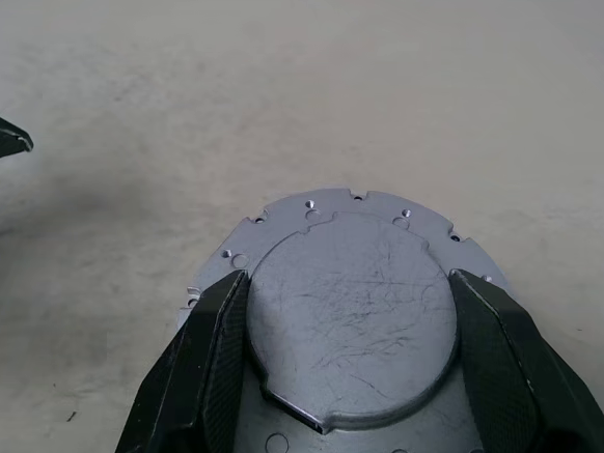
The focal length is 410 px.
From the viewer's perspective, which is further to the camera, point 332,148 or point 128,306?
point 332,148

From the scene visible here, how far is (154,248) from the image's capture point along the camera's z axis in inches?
6.25

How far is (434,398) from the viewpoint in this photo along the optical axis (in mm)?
87

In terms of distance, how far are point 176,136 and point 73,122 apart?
6.5 cm

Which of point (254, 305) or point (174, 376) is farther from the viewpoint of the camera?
point (254, 305)

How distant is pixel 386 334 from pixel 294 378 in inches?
0.90

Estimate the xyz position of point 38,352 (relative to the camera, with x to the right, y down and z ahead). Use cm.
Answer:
(-8.6, 4.2, 13.4)

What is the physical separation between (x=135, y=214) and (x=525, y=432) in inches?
6.10

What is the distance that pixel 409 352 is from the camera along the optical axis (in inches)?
3.52

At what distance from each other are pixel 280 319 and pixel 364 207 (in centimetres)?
4.4

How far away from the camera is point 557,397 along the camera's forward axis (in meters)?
0.06

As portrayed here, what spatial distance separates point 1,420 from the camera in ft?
0.40

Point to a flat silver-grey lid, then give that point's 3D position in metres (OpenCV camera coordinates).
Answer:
(351, 306), at (0.012, 0.019, 0.097)

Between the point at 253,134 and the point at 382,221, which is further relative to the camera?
the point at 253,134

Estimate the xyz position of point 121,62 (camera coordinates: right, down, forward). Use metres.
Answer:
(-0.117, -0.106, 0.264)

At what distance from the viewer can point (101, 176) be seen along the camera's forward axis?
0.19m

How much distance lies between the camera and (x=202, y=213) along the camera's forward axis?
169 mm

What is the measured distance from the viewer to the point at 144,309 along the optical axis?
142 millimetres
